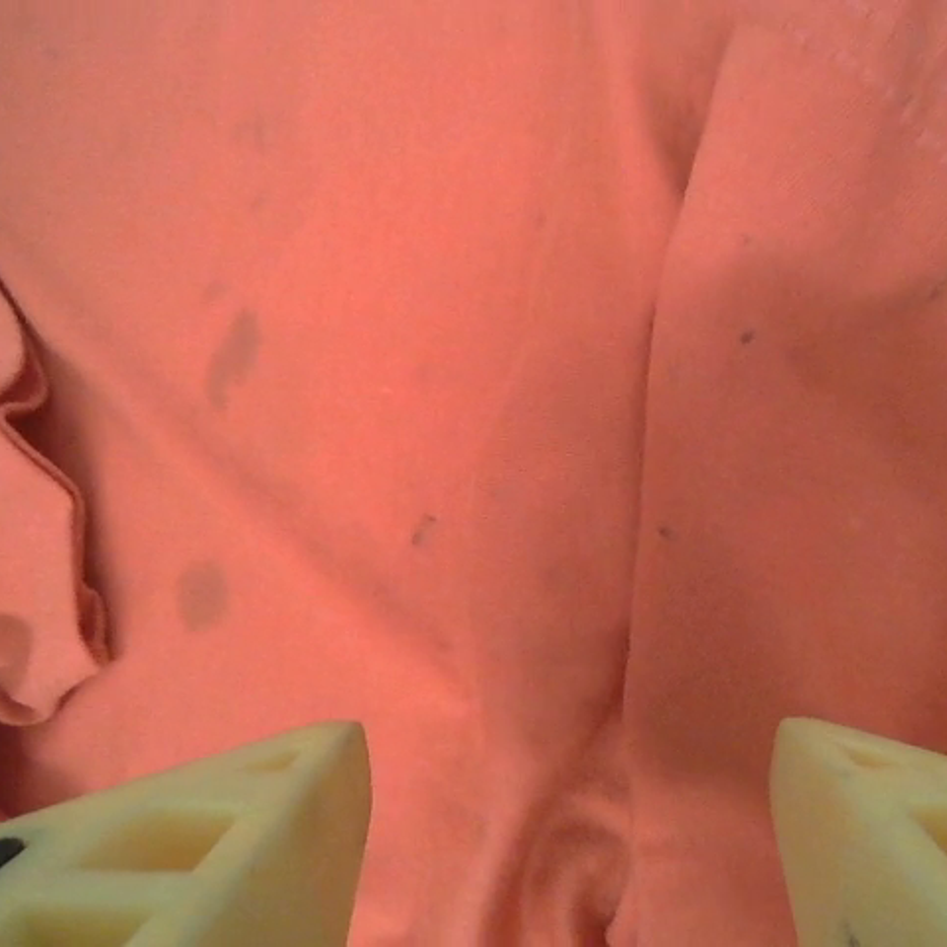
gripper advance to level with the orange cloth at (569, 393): 6 centimetres
